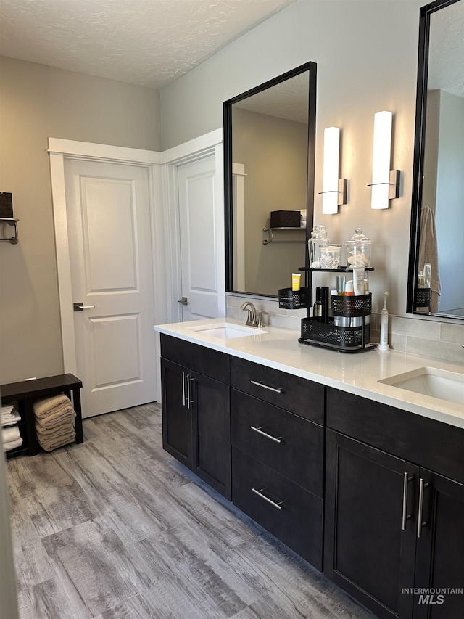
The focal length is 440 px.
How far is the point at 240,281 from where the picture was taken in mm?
2992

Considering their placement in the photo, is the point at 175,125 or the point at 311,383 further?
the point at 175,125

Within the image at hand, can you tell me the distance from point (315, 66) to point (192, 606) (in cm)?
256

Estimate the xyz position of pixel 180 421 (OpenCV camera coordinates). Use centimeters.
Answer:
(-31, 67, 261)

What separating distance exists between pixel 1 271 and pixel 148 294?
116 cm

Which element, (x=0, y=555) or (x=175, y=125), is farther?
(x=175, y=125)

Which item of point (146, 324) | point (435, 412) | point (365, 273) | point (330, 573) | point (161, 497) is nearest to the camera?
point (435, 412)

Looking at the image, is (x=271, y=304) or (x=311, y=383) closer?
(x=311, y=383)

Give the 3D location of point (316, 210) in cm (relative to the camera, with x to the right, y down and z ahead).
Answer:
(46, -54, 238)

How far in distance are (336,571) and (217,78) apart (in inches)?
115

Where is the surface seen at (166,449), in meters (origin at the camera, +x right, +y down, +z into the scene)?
(-0.42, 0.89, 2.79)

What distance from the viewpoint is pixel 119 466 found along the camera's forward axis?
2789 mm

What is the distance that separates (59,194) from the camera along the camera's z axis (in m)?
3.24

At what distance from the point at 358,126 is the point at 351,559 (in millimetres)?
1868

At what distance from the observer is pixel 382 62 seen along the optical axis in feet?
6.48

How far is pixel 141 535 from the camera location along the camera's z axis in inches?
83.4

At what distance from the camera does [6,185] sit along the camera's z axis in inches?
120

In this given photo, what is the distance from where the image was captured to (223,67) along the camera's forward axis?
292cm

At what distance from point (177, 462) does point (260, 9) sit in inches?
107

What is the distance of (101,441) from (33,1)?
2.70 metres

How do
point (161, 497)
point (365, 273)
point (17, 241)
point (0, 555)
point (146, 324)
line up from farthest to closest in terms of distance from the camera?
point (146, 324) → point (17, 241) → point (161, 497) → point (365, 273) → point (0, 555)

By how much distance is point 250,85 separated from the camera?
271 centimetres

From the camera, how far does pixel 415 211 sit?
1901 mm
